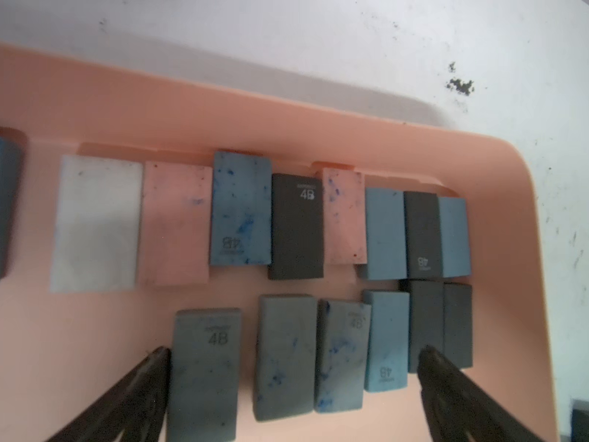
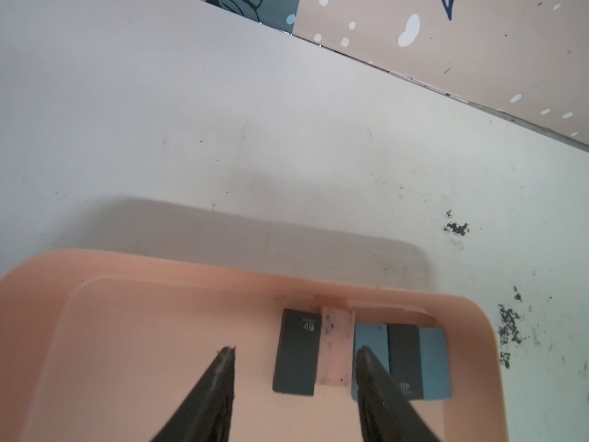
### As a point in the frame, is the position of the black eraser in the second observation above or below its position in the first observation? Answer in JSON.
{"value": "below"}

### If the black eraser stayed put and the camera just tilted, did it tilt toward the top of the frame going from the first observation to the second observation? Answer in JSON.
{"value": "yes"}

